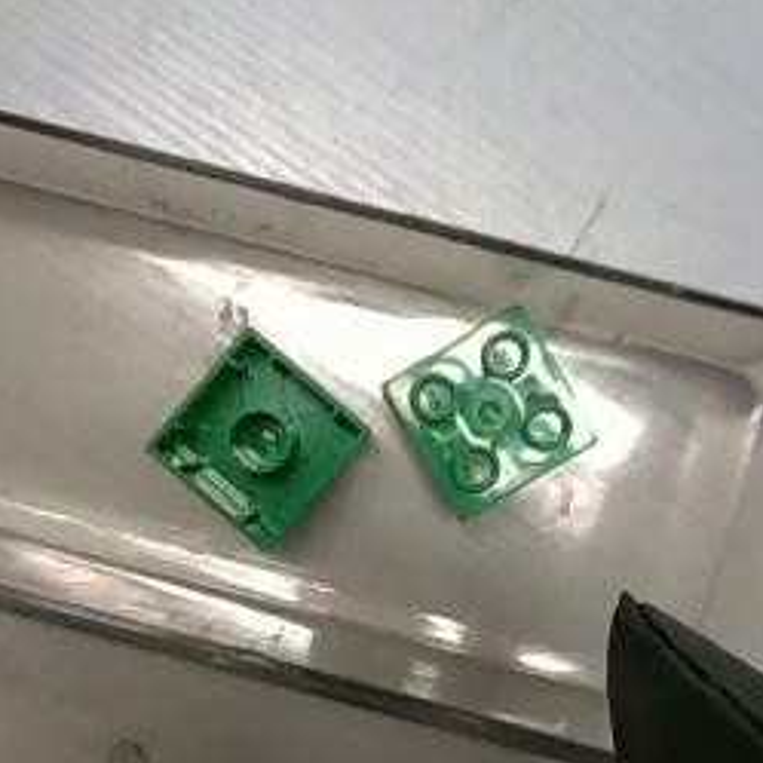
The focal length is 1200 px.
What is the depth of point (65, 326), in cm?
25.9
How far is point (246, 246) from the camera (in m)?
0.256
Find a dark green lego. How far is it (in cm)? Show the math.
Position in the image: (255, 439)
Edges: (196, 387), (320, 492)
Apparent span = √((320 - 196)² + (492 - 387)²) = 162 px
True span ≈ 3.2 cm
Depth = focal length · true span / apparent span = 1200 · 3.2 / 162 = 23.7 cm
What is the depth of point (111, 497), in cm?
26.0
